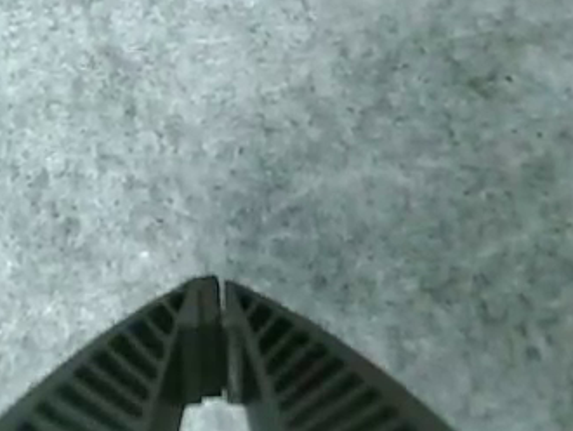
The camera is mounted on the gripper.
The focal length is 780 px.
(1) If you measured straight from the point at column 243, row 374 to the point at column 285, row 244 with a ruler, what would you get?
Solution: 4.3 cm
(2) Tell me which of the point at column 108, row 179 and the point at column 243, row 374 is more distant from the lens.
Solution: the point at column 108, row 179
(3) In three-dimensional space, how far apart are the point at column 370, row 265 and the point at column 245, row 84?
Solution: 4.3 cm
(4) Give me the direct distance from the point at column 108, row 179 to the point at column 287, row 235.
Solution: 3.8 cm
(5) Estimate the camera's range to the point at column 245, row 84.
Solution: 15.5 cm
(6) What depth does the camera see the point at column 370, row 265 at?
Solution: 15.2 cm
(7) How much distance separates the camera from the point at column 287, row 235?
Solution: 15.3 cm
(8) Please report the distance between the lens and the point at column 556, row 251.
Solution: 15.1 cm
